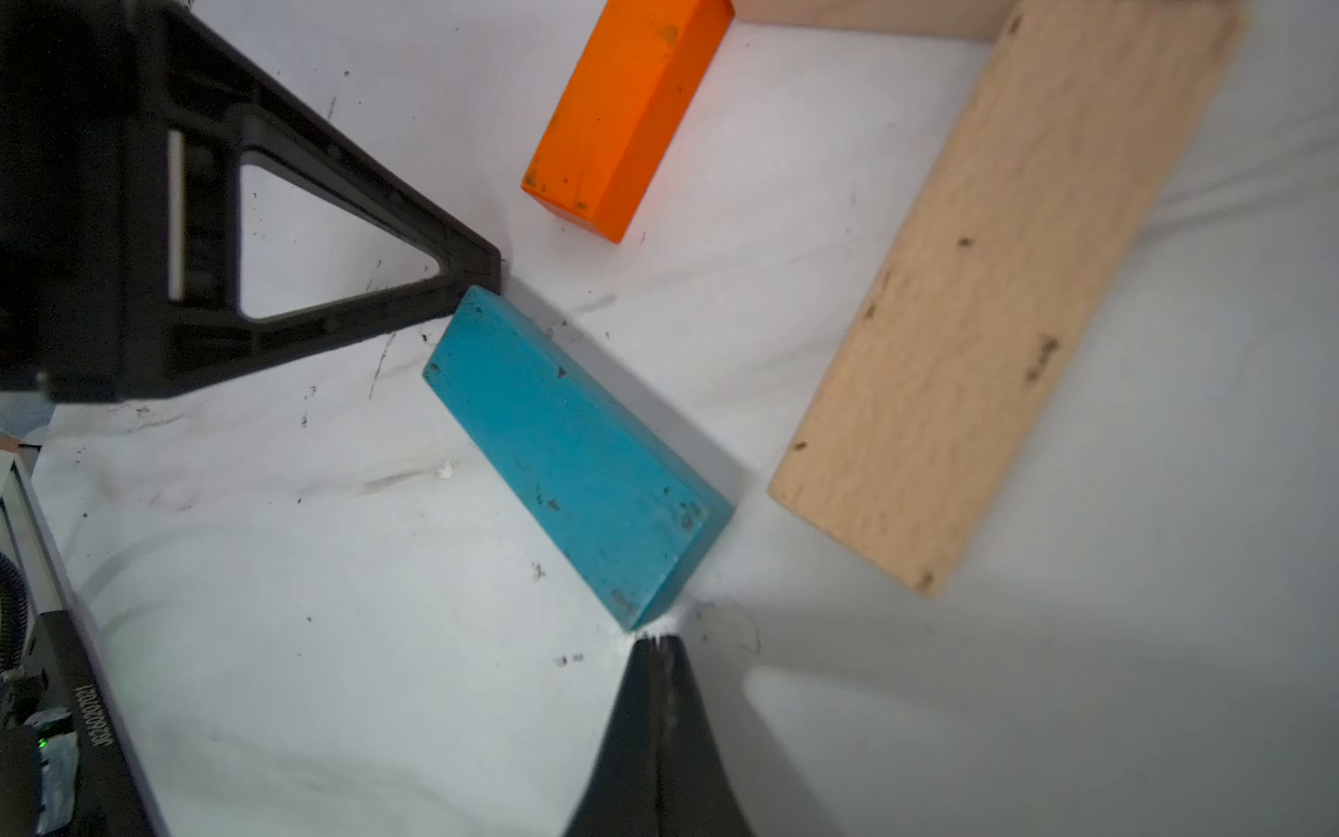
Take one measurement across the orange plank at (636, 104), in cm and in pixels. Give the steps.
Real size ≈ 3.0 cm
Edge pixels: (573, 72), (677, 125)
Size in pixels = sqrt((677 - 573)^2 + (125 - 72)^2) = 117 px
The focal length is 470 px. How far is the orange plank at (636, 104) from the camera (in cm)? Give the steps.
Distance from the camera = focal length * real size / size in pixels = 470 * 3.0 / 117 = 12.1 cm
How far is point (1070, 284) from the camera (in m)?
0.068
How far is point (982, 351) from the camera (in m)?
0.072
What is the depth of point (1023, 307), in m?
0.070
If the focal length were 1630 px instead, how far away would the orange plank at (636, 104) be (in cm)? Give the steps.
Distance from the camera = focal length * real size / size in pixels = 1630 * 3.0 / 117 = 41.8 cm
